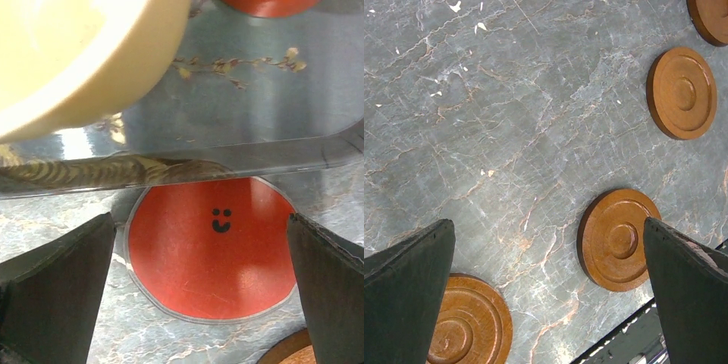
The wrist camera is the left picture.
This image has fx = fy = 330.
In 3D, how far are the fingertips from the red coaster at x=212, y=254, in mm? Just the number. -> 19
